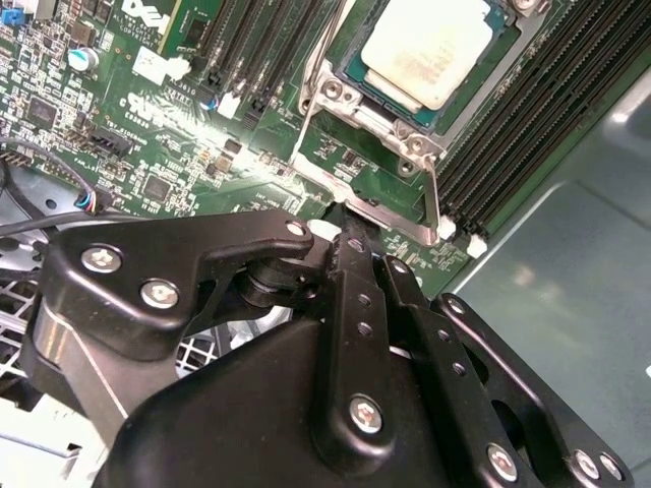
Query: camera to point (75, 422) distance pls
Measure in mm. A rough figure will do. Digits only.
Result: 165
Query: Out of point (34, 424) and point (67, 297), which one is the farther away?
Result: point (34, 424)
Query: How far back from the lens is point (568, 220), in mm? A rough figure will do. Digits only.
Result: 179
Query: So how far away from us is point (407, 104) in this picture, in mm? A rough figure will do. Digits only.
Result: 175
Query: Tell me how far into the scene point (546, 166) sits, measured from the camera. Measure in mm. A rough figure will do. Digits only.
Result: 196
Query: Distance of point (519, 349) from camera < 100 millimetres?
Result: no
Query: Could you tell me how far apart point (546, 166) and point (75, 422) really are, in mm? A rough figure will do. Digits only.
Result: 241
